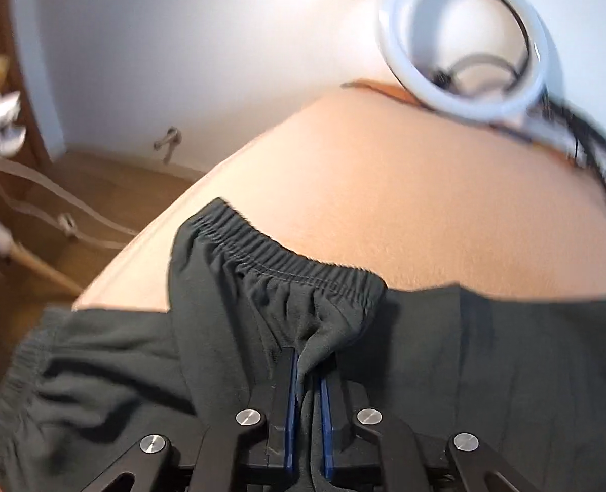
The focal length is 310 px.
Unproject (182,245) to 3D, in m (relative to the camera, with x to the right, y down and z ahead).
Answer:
(-0.055, -0.001, 0.136)

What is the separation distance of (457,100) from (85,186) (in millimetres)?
950

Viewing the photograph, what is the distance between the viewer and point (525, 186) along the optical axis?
24.7cm

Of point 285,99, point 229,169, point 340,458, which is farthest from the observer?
point 285,99

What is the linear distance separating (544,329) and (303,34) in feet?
1.734

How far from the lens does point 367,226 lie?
0.183m

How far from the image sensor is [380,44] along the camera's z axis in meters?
0.330

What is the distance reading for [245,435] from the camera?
61 millimetres

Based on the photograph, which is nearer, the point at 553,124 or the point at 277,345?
the point at 277,345

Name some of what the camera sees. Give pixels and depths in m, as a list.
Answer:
- elastic waistband (284,254): 0.134 m

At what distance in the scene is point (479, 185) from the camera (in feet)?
0.767

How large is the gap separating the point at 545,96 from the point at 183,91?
2.287 feet

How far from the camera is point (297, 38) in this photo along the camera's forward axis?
1.477ft

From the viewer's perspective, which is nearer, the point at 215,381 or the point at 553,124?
the point at 215,381

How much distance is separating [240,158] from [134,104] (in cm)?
69.6

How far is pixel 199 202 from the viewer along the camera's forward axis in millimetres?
194

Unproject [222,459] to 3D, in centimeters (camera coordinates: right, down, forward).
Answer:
(-1.7, 4.4, 5.2)

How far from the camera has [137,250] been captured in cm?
16.4
